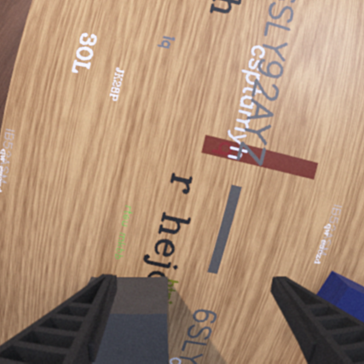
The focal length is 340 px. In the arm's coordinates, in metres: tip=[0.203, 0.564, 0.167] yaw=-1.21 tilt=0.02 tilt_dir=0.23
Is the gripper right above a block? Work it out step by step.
Block: at (137, 323)
Going straight down, the gripper lands at: (186, 228)
Offset right in the picture ≈ -0.023 m
Offset up in the picture ≈ -0.035 m
Picture right, in the arm's axes = (cos(yaw), sin(yaw)) = (cos(-1.21), sin(-1.21)) = (0.353, -0.936)
Picture up, in the arm's axes = (-sin(yaw), cos(yaw)) = (0.936, 0.353)
Move = offset right × picture right + offset up × picture up = -0.023 × (0.353, -0.936) + (-0.035) × (0.936, 0.353) = (-0.041, 0.009) m
Target = tip + move = (0.203, 0.564) + (-0.041, 0.009) = (0.162, 0.573) m
Length of the move = √((-0.041)² + 0.009²) = 0.042 m
Lined up (within 0.02 m)? 0.042 ≥ 0.02, so no
